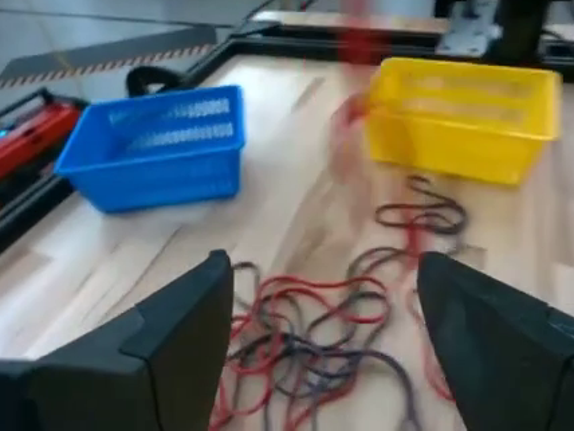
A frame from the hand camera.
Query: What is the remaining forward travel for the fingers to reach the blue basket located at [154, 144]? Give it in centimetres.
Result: Estimated 33.5 centimetres.
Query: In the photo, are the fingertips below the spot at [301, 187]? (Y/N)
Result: Y.
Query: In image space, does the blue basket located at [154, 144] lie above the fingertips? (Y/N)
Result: Y.
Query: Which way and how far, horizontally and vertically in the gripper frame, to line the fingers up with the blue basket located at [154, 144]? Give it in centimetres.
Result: To line the gripper up with the blue basket located at [154, 144] in its own frame, it should move 14.7 centimetres left and 4.9 centimetres down.
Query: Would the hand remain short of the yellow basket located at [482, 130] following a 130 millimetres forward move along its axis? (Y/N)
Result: Y
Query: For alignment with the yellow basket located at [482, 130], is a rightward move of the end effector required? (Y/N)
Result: Y
